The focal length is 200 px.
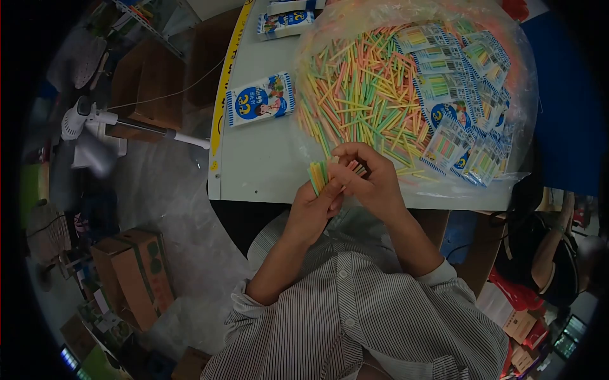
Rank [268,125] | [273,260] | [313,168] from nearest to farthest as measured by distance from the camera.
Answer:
[313,168] < [273,260] < [268,125]

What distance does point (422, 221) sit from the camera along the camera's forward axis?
1.497ft

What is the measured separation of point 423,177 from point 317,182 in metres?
0.20

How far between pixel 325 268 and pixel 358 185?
15.1 cm

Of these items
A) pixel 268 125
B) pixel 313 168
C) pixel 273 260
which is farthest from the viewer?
pixel 268 125

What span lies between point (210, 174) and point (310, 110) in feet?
0.65

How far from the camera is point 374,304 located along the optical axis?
228 millimetres

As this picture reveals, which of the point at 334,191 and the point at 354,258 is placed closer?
the point at 334,191

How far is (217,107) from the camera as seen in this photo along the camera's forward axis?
0.915 feet

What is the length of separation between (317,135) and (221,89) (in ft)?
0.64

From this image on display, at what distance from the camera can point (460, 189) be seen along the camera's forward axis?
0.30 meters

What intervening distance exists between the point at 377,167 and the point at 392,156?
0.11 m

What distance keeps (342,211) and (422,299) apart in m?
0.30

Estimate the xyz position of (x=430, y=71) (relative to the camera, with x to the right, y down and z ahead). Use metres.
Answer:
(0.200, -0.227, 0.250)

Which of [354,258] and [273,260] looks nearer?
[273,260]

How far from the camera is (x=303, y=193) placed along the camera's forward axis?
243mm

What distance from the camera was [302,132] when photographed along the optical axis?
0.955 ft

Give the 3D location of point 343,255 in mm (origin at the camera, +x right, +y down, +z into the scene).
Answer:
(40, 91, 299)

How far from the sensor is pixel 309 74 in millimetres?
267

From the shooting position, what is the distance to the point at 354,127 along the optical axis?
0.29 m

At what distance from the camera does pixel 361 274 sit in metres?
0.27

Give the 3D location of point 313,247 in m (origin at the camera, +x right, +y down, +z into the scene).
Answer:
(-0.010, 0.103, 0.400)

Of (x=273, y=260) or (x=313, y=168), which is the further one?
(x=273, y=260)
